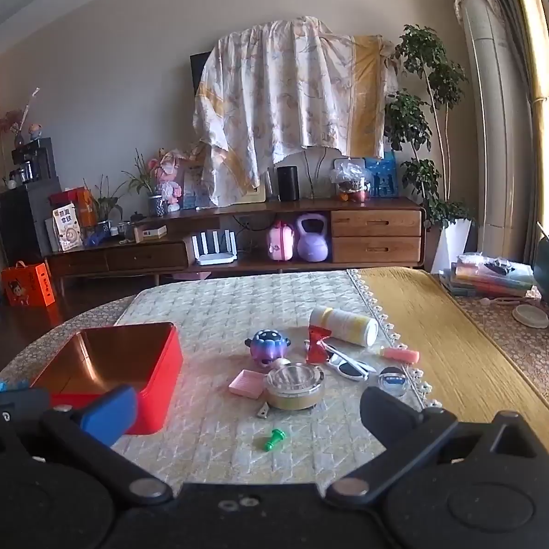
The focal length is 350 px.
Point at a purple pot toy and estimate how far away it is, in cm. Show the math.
Position in the image: (266, 346)
Opposite edges: (250, 355), (284, 337)
Size in pixels = sqrt((284 - 250)^2 + (355 - 337)^2) = 38 px
True size ≈ 5.3 cm
Distance = focal length * true size / size in pixels = 350 * 5.3 / 38 = 48.8 cm
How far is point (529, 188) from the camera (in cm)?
128.9
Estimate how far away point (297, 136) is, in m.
1.800
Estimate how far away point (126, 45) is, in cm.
172.9
